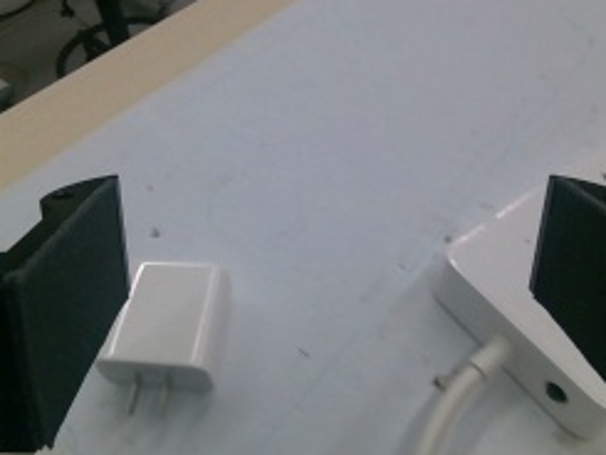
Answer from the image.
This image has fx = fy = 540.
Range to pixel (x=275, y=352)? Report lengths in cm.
It's 23.9 centimeters away.

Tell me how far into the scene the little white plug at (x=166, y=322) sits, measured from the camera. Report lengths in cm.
Somewhere near 22.4 centimeters.

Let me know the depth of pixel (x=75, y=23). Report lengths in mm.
Close to 1527 millimeters.

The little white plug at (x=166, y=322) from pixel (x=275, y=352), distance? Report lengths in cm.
They're about 4.9 centimeters apart.

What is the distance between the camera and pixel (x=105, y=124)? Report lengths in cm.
Somewhere near 33.2 centimeters.

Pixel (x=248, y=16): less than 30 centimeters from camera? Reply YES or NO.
NO

